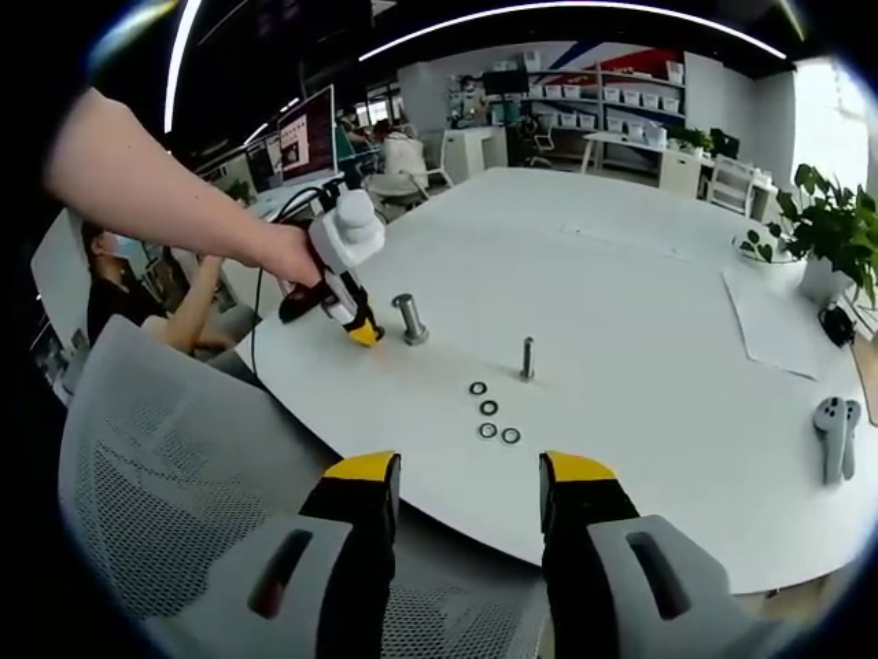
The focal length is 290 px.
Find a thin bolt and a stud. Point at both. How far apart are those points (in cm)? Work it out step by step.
Thin bolt: at (527, 359), depth ≈ 29.9 cm
Stud: at (409, 319), depth ≈ 36.9 cm
Difference in the image plane ≈ 14.2 cm
Depth difference = 36.9 − 29.9 = 7.0 cm
Straight-line distance = √(difference in the image plane² + depth difference²) = √(14.2² + 7.0²) = 15.8 cm
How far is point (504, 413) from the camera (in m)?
0.292
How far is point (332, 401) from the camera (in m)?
0.337
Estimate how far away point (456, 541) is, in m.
0.204
